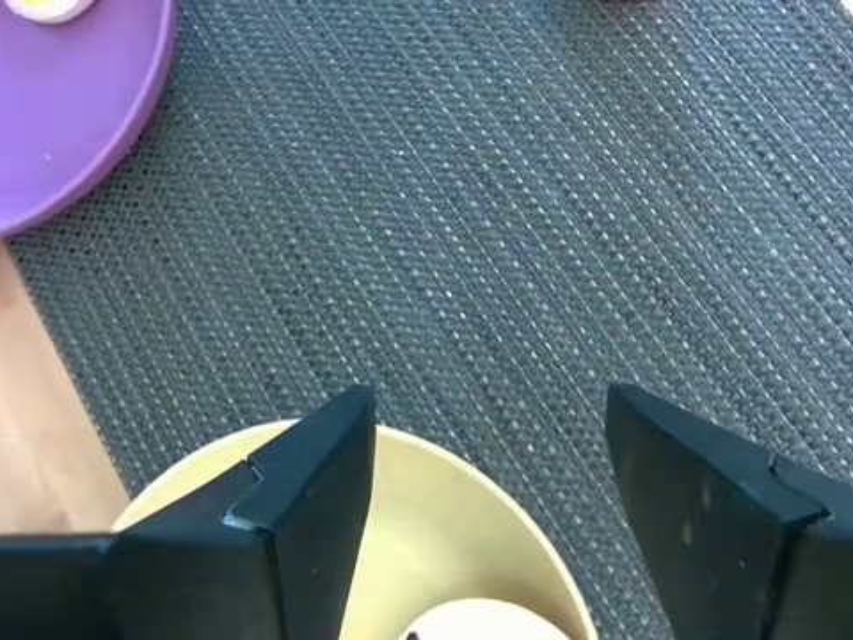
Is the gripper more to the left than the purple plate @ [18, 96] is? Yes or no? no
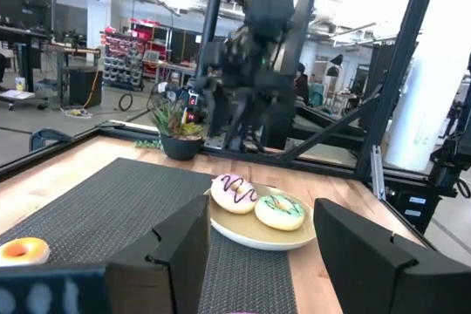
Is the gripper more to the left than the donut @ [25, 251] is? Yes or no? no
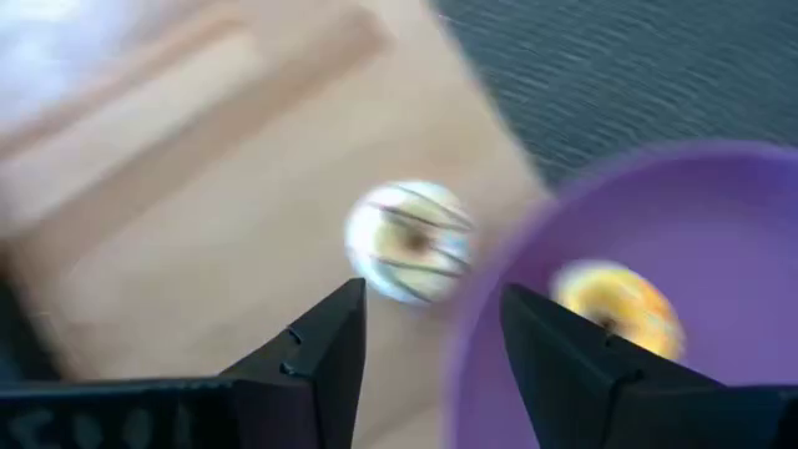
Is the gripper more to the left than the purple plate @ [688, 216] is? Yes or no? yes
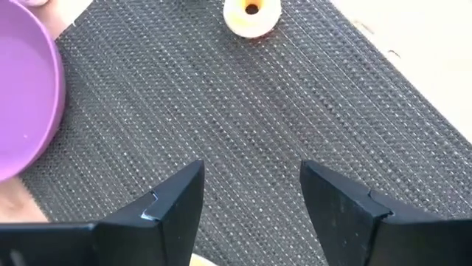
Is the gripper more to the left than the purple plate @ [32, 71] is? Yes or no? no
